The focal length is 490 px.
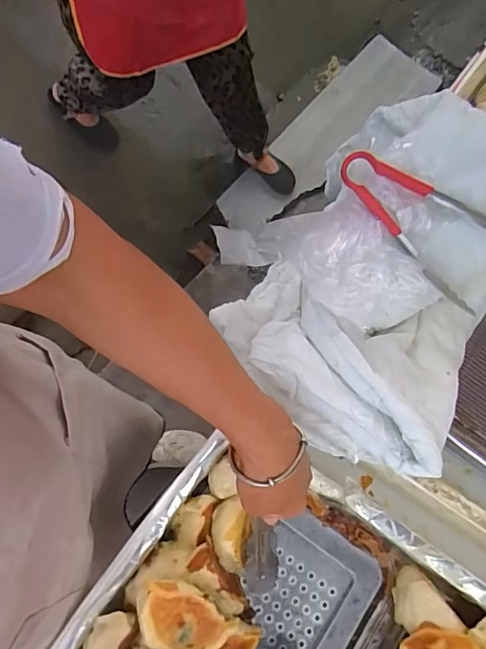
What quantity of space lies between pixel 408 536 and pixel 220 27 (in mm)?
1083

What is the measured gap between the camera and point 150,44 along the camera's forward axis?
1081mm

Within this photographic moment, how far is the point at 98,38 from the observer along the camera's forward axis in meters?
1.111

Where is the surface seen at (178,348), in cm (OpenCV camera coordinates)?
(-4.5, 1.7, 34.6)

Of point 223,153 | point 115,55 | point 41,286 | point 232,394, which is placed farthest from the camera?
point 223,153

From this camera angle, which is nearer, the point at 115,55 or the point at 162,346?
the point at 162,346

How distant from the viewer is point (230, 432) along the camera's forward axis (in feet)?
1.209

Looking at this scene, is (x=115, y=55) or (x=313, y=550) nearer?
(x=313, y=550)

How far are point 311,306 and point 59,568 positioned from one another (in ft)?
1.187

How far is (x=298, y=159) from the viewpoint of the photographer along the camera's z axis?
1702 mm

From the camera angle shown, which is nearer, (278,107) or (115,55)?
(115,55)

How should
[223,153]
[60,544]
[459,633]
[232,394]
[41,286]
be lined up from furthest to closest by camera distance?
1. [223,153]
2. [459,633]
3. [60,544]
4. [232,394]
5. [41,286]

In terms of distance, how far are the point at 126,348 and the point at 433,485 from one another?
41.1 centimetres

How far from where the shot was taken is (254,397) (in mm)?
371

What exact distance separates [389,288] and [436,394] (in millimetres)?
140

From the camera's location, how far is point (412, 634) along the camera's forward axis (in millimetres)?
528

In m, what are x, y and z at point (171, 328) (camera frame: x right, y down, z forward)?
(-0.050, 0.003, 0.343)

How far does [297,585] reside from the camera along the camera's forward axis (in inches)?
23.07

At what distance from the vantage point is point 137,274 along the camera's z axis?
33.3cm

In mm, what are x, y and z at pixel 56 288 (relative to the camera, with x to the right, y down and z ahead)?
(-120, -23, 318)

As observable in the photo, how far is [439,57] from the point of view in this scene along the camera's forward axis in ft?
6.132

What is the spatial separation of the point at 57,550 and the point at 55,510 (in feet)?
0.164

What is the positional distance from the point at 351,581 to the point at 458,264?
416 millimetres
